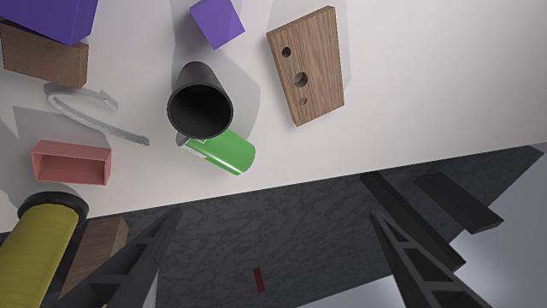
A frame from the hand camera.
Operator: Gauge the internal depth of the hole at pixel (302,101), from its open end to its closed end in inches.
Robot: 0.2 in.
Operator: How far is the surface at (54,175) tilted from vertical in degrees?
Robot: 0°.
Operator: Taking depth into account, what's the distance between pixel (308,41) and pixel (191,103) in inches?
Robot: 7.7 in.
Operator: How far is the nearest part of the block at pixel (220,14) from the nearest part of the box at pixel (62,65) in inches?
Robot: 5.2 in.
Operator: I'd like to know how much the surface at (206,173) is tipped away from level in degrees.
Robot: 0°.
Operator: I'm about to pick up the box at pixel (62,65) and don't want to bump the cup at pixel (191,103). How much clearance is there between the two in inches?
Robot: 4.0 in.
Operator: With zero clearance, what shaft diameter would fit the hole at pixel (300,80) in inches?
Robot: 1.0 in.
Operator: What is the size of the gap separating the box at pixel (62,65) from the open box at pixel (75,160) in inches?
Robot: 4.2 in.
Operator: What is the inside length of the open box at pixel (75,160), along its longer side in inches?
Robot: 3.2 in.
